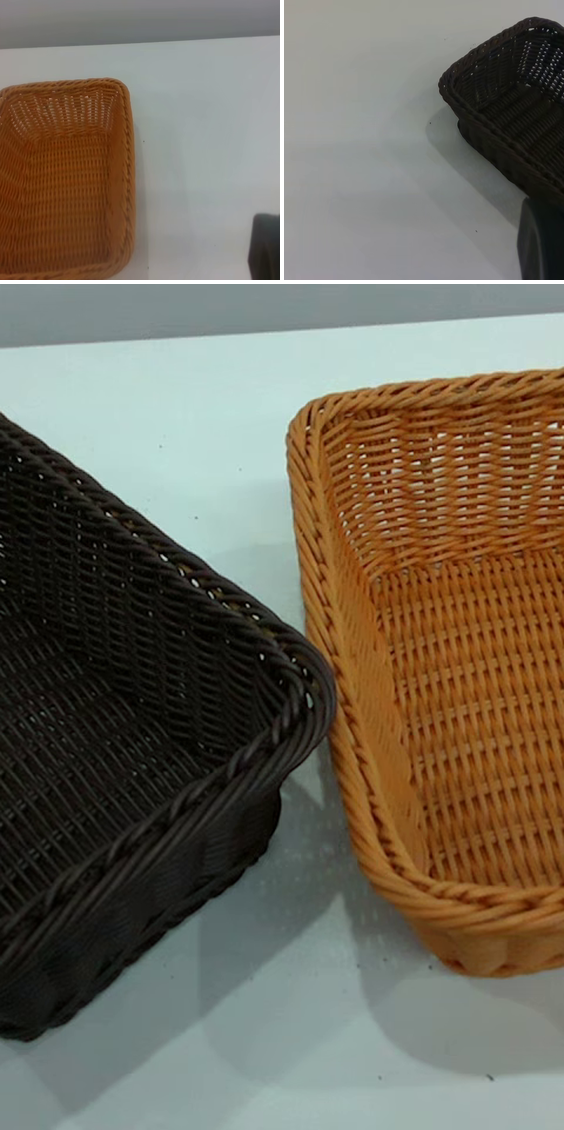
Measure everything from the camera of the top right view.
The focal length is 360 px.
The distance from the camera to the black basket located at (530, 111) is fifty-two centimetres.
The distance from the camera to point (433, 176) is forty-six centimetres.
The distance from the camera to point (479, 210) is forty-three centimetres.
